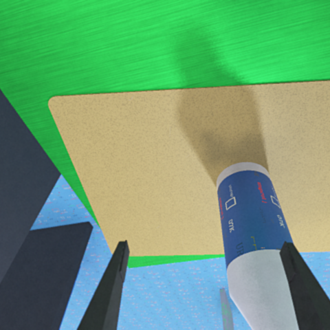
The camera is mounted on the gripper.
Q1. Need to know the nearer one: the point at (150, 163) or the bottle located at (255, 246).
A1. Of the two, the point at (150, 163) and the bottle located at (255, 246), the one nearest the camera is the bottle located at (255, 246).

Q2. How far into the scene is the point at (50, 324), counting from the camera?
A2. Seen from the camera, the point at (50, 324) lies at a depth of 112.8 cm.

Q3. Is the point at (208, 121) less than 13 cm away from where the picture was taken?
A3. no

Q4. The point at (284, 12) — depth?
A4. The point at (284, 12) has a depth from the camera of 21.0 cm.

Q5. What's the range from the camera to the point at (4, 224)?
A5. The distance between the lens and the point at (4, 224) is 60.0 cm.

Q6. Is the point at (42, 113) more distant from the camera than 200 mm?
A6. yes

